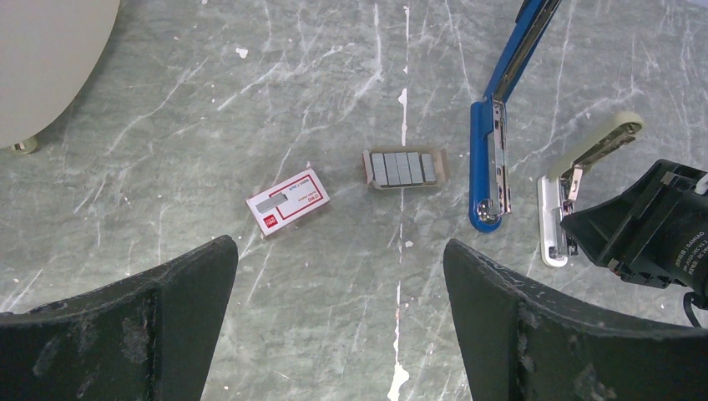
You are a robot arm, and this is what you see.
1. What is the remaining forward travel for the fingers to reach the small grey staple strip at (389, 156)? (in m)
0.196 m
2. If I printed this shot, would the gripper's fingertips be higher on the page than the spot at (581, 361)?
yes
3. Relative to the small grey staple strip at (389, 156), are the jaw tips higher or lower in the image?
lower
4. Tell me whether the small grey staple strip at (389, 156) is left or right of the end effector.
right
